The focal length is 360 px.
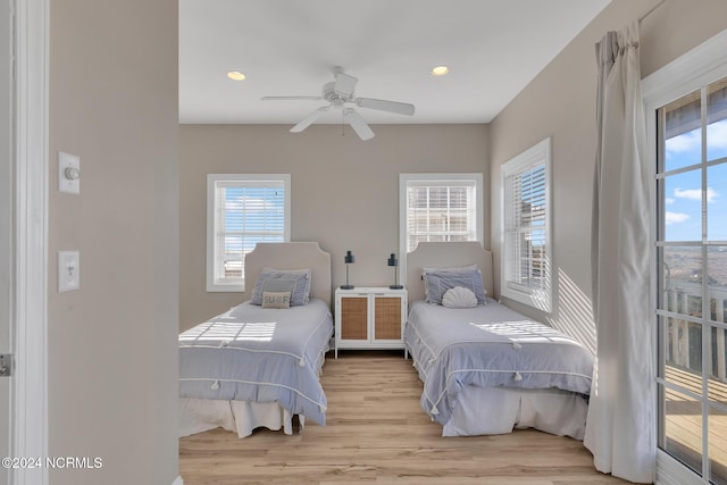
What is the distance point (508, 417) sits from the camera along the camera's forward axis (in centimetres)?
240

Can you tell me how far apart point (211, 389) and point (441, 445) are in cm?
152

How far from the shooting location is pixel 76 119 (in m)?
1.06

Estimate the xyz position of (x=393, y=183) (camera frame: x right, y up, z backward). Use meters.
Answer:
(0.38, 0.74, -4.52)

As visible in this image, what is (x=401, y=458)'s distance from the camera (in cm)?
214

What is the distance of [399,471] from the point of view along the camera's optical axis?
6.63 feet

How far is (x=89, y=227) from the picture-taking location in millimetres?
1107

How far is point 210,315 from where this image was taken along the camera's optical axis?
449 centimetres

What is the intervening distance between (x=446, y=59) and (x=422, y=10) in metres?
0.68

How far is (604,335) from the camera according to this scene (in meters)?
2.03

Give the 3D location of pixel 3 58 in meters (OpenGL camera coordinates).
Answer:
(-0.88, 0.45, -0.88)

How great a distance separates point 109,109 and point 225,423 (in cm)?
209

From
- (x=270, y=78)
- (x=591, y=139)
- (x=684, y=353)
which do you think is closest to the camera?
(x=684, y=353)

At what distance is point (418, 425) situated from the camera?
8.25 feet

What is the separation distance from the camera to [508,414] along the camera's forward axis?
240cm

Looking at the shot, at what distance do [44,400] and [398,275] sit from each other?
3777 millimetres

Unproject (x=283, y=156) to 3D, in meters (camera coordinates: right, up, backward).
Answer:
(-1.01, 1.08, -4.51)

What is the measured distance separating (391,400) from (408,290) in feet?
5.42

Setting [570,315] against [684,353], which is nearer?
[684,353]

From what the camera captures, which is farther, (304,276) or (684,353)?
(304,276)

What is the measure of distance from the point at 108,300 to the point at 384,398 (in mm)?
2317

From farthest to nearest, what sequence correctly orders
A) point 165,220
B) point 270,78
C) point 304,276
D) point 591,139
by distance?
point 304,276 → point 270,78 → point 591,139 → point 165,220

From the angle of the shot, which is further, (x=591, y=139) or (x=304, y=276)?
(x=304, y=276)
